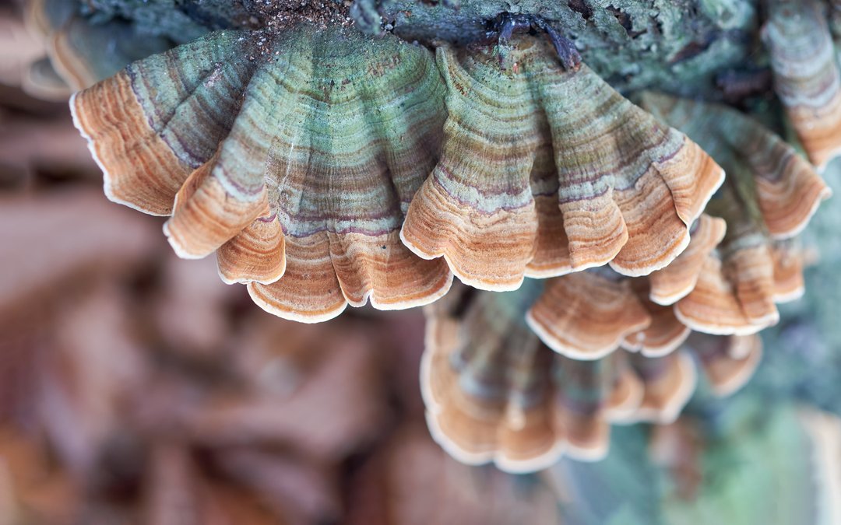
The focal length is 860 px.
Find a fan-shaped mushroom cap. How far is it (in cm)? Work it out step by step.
Location: (281, 159)
Edge pixels: (82, 92), (449, 274)
Apparent span = √((449 − 82)² + (274 − 92)²) = 410 px
Actual span ≈ 5.3 cm
Distance = focal length × actual span ÷ apparent span = 860 × 5.3 ÷ 410 = 11.1 cm
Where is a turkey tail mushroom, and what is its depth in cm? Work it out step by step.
Location: (550, 172)
Edge pixels: (441, 155), (706, 200)
Apparent span = √((706 − 441)² + (200 − 155)²) = 269 px
Actual span ≈ 3.4 cm
Distance = focal length × actual span ÷ apparent span = 860 × 3.4 ÷ 269 = 10.9 cm
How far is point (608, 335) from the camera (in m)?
0.134
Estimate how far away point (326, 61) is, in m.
0.110
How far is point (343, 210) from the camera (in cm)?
11.5
